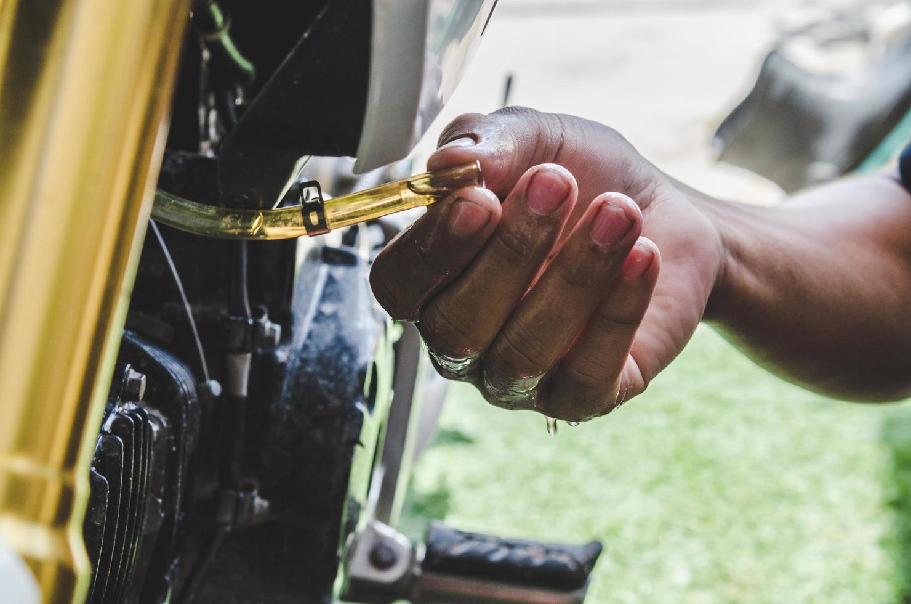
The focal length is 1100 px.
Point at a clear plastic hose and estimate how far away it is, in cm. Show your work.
Location: (313, 211)
Endpoints: (155, 219), (483, 183)
Apparent size = √((483 - 155)² + (219 - 183)²) = 330 px
True size ≈ 10.4 cm
Distance = focal length × true size / apparent size = 1100 × 10.4 / 330 = 34.7 cm
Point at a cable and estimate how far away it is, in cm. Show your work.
Location: (183, 298)
Endpoints: (152, 220), (207, 381)
Apparent size = √((207 - 152)² + (381 - 220)²) = 170 px
True size ≈ 6.6 cm
Distance = focal length × true size / apparent size = 1100 × 6.6 / 170 = 42.7 cm
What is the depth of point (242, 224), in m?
0.351
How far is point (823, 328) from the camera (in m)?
0.531
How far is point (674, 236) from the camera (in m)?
0.437
